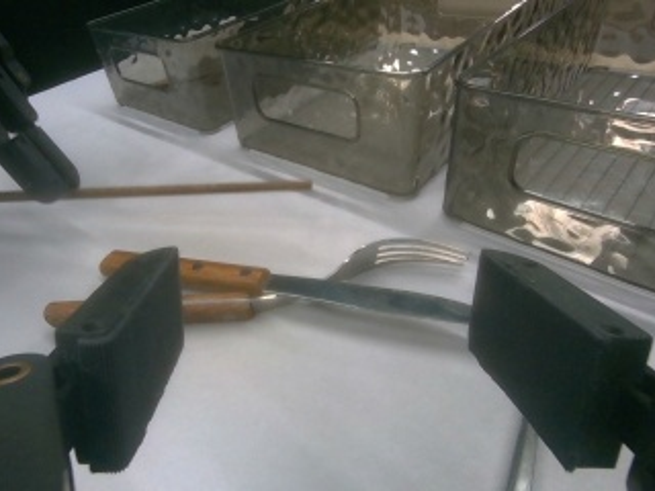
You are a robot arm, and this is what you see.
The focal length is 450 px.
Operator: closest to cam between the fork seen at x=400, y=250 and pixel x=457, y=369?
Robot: pixel x=457, y=369
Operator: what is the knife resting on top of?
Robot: the knife is lying across the fork.
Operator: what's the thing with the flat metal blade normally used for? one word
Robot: cutting
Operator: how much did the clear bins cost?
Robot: can't tell from the photo
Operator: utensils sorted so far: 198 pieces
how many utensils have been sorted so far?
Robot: 198 pieces
